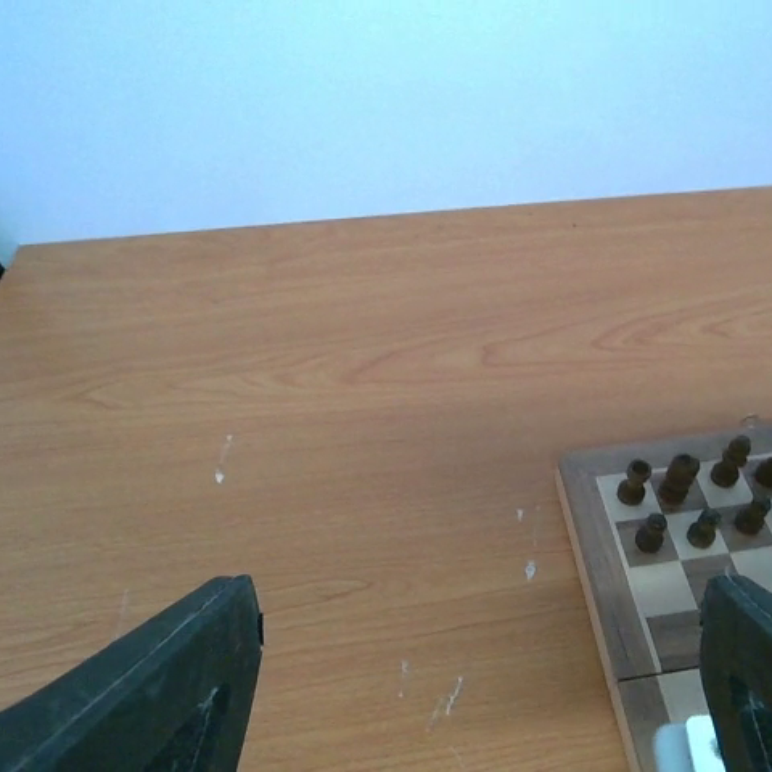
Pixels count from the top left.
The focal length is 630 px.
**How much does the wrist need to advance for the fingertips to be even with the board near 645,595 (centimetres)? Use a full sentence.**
The gripper's remaining advance to be level with the board near 645,595 is 19.9 centimetres.

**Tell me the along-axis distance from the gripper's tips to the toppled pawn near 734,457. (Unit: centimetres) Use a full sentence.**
In the gripper's forward direction, the gap from the tips to the toppled pawn near 734,457 measures 25.4 centimetres.

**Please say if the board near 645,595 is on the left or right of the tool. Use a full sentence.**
Relative to my fingers, the board near 645,595 is on my right.

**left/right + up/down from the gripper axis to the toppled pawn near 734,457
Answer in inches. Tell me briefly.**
Go 6.0 inches right and 4.9 inches down.

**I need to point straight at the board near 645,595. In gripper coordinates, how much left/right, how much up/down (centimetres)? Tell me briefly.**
Move 9.3 centimetres right and 18.2 centimetres down.

